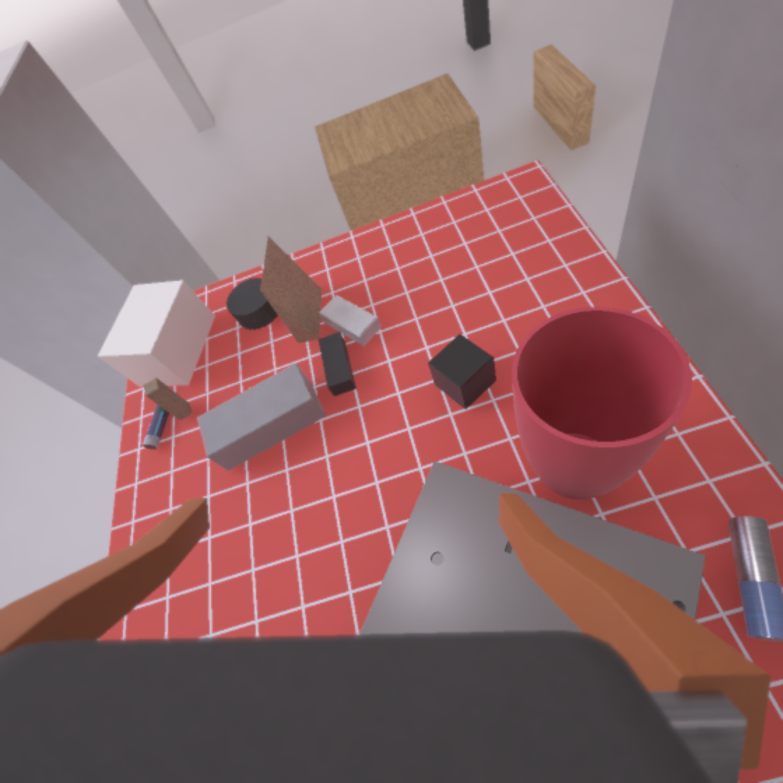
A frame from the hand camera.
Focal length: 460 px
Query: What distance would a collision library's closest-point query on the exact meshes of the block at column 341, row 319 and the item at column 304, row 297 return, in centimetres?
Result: 0.5
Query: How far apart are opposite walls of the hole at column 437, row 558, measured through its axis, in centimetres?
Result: 0.9
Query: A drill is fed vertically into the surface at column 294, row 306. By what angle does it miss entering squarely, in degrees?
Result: 74
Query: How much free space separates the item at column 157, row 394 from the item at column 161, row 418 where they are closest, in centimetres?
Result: 0.6
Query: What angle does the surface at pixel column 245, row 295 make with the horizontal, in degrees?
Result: 0
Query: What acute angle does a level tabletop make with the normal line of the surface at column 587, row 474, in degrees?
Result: 3
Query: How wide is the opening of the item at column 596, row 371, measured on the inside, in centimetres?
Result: 8.2
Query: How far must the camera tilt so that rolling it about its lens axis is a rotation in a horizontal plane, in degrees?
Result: 34
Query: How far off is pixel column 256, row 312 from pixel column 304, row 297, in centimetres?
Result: 5.8
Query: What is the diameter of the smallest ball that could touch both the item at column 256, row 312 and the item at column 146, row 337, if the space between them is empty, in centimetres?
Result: 3.1
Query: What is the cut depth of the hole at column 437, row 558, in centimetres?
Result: 0.4
